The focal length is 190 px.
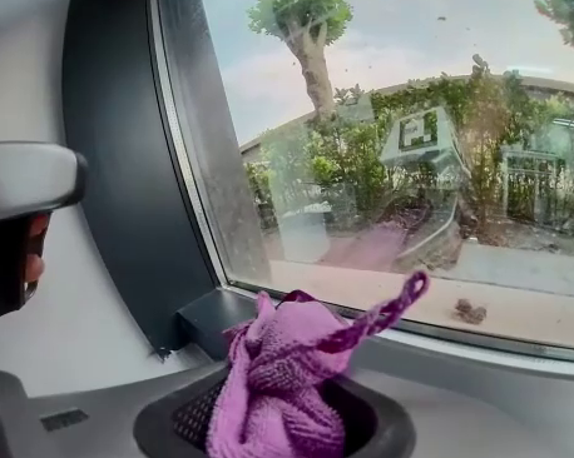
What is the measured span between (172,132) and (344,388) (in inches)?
11.31

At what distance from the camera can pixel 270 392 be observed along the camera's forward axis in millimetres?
61

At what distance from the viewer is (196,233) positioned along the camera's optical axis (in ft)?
0.742

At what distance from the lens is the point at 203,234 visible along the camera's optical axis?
9.23 inches

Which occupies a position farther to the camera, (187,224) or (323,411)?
(187,224)

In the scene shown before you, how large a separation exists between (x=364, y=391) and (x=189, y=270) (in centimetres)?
22.9

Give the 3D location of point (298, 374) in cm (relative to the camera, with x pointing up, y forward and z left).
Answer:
(-5.9, 6.3, -0.5)

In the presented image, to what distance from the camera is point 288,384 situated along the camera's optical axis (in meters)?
0.061

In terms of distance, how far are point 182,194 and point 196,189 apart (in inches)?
0.76

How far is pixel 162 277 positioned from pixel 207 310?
7.0cm

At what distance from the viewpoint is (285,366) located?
64mm

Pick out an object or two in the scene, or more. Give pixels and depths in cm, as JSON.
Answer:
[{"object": "small block", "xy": [207, 310], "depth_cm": 20.1}, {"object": "cloth", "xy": [271, 414], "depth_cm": 5.2}]

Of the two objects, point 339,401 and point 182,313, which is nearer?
point 339,401

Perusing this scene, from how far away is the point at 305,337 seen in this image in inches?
2.94

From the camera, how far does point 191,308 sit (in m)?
0.209

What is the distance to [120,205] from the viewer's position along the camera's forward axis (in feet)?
0.546

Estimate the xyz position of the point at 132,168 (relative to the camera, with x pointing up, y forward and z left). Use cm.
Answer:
(7.4, 17.3, 16.8)
